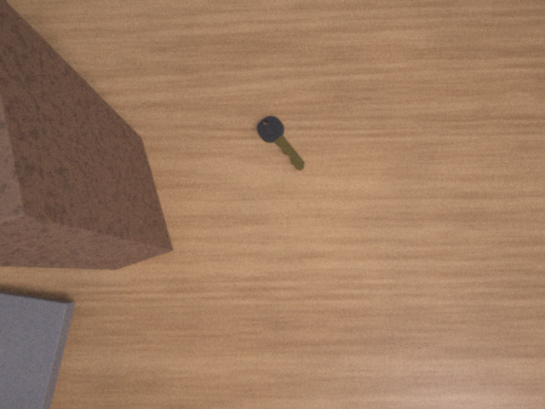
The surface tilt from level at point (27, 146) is 90°.
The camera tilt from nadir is 11°.
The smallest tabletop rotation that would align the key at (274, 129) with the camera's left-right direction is 53°.
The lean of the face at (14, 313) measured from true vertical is 90°.
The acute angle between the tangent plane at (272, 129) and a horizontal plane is 0°.
